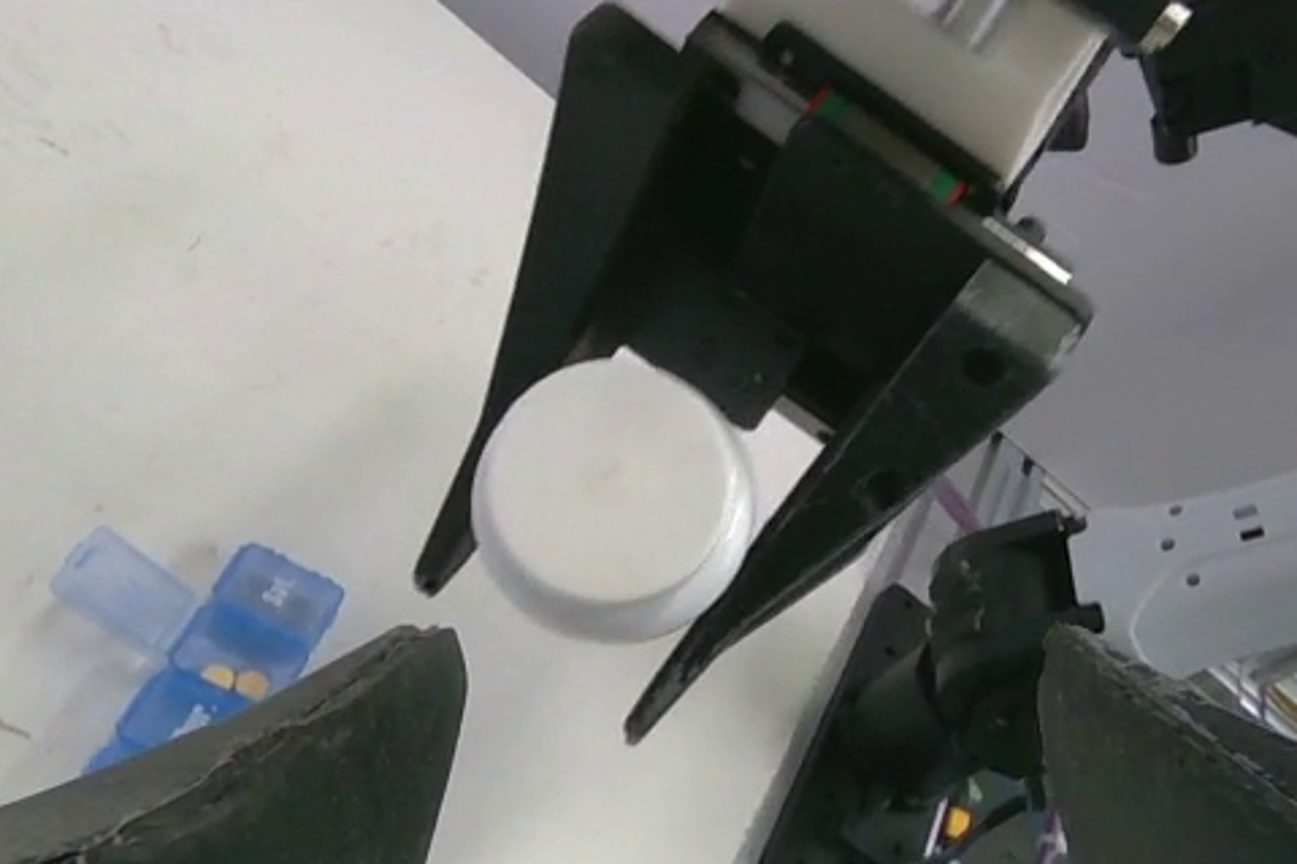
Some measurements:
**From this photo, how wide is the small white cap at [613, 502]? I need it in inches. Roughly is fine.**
About 2 inches.

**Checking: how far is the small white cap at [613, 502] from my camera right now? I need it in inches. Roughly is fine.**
About 7 inches.

